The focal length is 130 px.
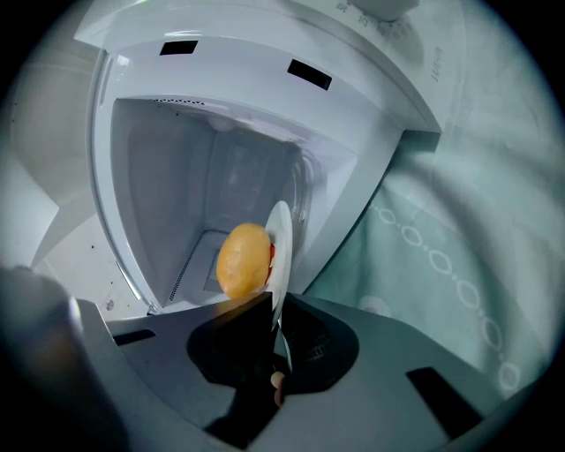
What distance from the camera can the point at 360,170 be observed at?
72mm

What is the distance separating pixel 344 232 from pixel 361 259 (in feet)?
0.090

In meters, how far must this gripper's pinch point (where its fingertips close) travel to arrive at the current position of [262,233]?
0.062

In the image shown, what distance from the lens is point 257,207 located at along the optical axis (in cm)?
34.0

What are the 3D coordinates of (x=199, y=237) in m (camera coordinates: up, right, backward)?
(-0.029, -0.221, -0.322)

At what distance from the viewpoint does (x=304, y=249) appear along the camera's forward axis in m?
0.117

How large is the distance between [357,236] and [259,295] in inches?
3.66

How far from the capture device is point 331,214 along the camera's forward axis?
0.091m

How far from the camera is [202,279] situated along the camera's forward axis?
0.254m

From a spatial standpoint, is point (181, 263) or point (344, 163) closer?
point (344, 163)

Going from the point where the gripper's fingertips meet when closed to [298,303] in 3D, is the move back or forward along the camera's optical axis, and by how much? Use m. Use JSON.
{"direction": "back", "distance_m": 0.024}

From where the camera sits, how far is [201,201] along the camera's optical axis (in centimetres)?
29.9

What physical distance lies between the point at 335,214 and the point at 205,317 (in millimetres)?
101

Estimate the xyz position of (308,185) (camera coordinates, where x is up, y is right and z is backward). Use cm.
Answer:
(3.9, 2.5, -12.2)

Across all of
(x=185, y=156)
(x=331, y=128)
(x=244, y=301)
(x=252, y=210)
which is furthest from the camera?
(x=252, y=210)

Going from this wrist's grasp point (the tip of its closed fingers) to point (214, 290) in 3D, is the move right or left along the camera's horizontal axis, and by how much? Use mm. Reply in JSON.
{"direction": "left", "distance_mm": 136}

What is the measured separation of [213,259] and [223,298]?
11.3 cm

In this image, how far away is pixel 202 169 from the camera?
25.1cm

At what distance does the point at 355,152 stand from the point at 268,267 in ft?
0.426

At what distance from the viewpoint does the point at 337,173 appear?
8.5 centimetres

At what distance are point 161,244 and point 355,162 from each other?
27.1cm

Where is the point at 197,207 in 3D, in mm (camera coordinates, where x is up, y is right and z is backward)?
(46, -204, -288)

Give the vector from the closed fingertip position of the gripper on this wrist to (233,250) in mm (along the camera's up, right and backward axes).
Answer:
(28, -45, -30)

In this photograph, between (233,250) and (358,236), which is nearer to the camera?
(358,236)

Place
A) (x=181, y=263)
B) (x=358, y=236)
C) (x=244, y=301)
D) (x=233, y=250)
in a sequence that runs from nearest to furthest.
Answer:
(x=244, y=301), (x=358, y=236), (x=233, y=250), (x=181, y=263)

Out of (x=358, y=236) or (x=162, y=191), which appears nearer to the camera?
(x=358, y=236)

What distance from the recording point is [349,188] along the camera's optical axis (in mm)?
79
